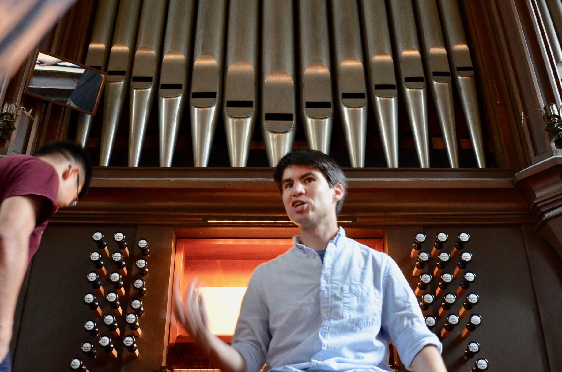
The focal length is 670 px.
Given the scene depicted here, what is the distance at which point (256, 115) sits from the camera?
166 inches

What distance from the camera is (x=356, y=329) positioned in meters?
2.12

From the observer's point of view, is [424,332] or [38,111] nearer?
[424,332]

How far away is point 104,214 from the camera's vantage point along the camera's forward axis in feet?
12.1

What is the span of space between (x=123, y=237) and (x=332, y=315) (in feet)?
5.77

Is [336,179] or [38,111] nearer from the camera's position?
[336,179]

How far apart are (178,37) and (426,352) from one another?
316 cm

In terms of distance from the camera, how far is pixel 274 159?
12.6 ft

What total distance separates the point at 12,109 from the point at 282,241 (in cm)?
167

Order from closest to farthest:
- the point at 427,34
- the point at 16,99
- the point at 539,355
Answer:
1. the point at 539,355
2. the point at 16,99
3. the point at 427,34

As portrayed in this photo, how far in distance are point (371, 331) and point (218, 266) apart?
1.84 m

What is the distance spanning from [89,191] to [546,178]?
249 centimetres

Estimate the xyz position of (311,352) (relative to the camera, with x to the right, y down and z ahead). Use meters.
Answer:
(0.09, 0.51, 2.05)

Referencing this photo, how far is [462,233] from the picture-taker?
140 inches

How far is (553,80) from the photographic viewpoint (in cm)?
397

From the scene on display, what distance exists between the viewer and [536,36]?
4.16 metres

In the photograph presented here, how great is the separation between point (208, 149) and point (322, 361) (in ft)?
7.10

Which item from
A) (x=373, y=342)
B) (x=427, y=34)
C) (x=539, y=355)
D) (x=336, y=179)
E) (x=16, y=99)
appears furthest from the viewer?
(x=427, y=34)

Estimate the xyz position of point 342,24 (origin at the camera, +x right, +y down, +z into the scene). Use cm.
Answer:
(44, -115, 468)

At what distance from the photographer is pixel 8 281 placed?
78.4 inches

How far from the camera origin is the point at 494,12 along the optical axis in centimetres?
442

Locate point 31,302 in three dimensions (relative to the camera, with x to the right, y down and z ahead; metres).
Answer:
(-1.28, 0.60, 3.44)

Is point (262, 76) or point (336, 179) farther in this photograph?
point (262, 76)
